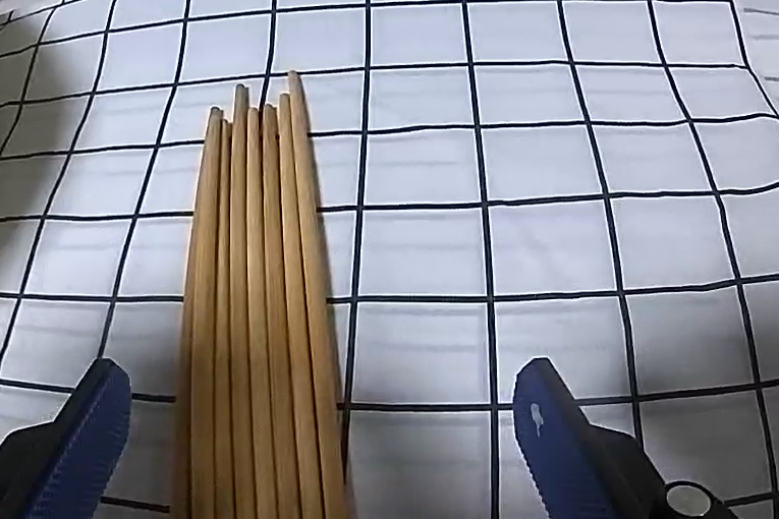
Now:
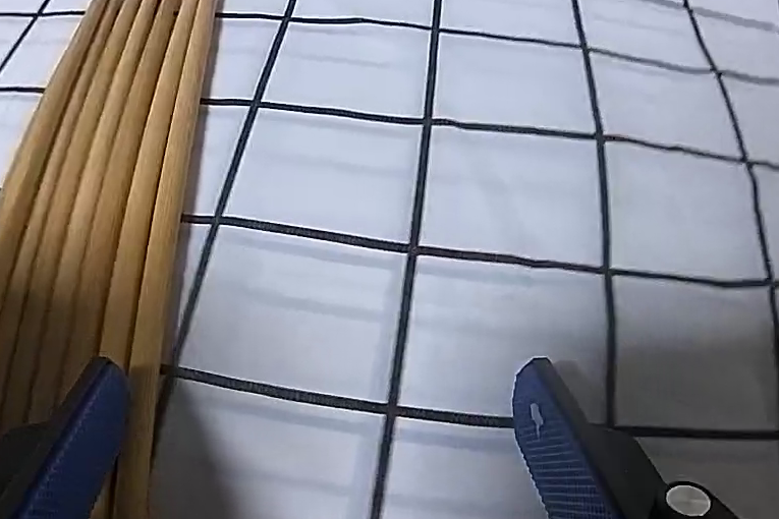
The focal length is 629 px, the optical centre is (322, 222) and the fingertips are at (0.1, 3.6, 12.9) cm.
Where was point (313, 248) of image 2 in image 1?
[424, 309]
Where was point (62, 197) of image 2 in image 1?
[237, 298]
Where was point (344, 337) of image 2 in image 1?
[456, 365]
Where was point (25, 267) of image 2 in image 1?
[224, 353]
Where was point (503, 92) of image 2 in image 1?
[533, 171]
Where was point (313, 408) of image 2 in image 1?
[443, 414]
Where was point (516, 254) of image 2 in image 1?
[559, 291]
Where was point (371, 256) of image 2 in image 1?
[463, 308]
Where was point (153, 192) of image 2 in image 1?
[302, 285]
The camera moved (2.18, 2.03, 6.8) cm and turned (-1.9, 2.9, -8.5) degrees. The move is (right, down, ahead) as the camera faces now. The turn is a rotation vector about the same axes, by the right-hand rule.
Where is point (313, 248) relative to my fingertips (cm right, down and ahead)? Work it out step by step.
Same point in image 1: (424, 309)
Lens distortion: small
With the camera's turn undone = (424, 309) rotated by (1.9, -2.9, 8.5) degrees = (379, 299)
Disparity in x = 379 − 313 = 66 px
Pixels from centre = 379 − 322 = 57 px
Depth = (focal length × move right − pixels from centre × move ahead) / disparity = (629 × 2.18 − 57 × 6.8) / 66 = (1371.22 − 387.6) / 66 = 983.62 / 66 = 14.9 cm
Right of the camera = (x − centre x) × depth / focal length = (313 − 322) × 14.9 / 629 = -0.2 cm
Down from the camera = (y − centre y) × depth / focal length = (248 − 222) × 14.9 / 629 = 0.6 cm
Offset = (right, down, depth) − fingertips = (-0.2, 0.6, 14.9) − (0.1, 3.6, 12.9) = (-0.3, -3.0, 2.0) cm
Between the fingers? no
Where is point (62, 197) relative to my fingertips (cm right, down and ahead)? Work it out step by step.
Same point in image 1: (237, 298)
Lens distortion: too large to triangulate
Depth by eye ≈ 15.2 cm
Right of the camera ≈ -6.7 cm
Down from the camera ≈ -0.6 cm
Offset = (right, down, depth) − fingertips = (-6.7, -0.6, 15.2) − (0.1, 3.6, 12.9) = (-6.8, -4.2, 2.3) cm
Between the fingers? no
